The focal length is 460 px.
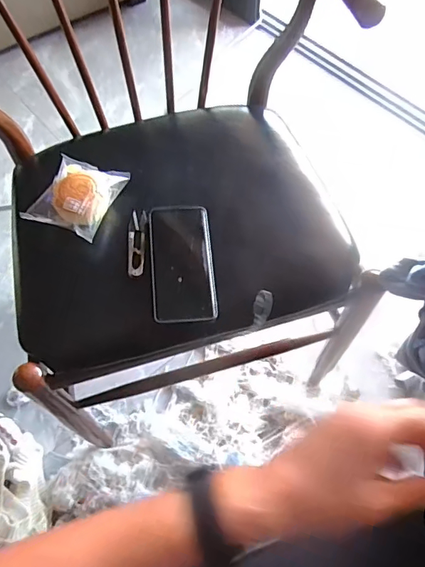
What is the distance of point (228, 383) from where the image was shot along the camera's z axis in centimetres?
91.8

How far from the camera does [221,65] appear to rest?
1443 millimetres

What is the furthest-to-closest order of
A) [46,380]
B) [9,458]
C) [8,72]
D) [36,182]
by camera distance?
[8,72] > [9,458] > [36,182] > [46,380]

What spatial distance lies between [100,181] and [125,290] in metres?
0.150

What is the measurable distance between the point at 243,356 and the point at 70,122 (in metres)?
0.441

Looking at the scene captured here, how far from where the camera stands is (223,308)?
1.804 feet

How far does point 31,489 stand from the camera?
0.793 metres

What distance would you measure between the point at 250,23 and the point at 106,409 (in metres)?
1.158

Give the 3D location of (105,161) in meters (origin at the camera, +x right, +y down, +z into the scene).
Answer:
(-0.155, -0.177, 0.669)

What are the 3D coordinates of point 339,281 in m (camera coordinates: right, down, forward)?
(0.163, -0.003, 0.597)

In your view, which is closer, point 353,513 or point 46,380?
point 353,513

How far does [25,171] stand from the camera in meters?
0.678

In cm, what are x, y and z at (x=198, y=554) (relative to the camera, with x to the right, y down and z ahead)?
(-0.9, 17.1, 28.8)

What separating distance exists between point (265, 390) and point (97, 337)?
1.356ft

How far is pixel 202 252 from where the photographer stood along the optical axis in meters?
0.574

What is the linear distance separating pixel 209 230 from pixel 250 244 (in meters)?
0.056

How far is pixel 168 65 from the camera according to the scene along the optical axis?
0.707m

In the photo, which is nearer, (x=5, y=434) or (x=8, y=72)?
(x=5, y=434)

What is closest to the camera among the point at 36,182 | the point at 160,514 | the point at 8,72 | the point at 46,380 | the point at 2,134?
the point at 160,514

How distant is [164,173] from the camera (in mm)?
646

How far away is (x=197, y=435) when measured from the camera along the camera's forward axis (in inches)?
33.73

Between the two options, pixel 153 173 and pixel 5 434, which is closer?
pixel 153 173

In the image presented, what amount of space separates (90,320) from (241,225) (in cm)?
24.1
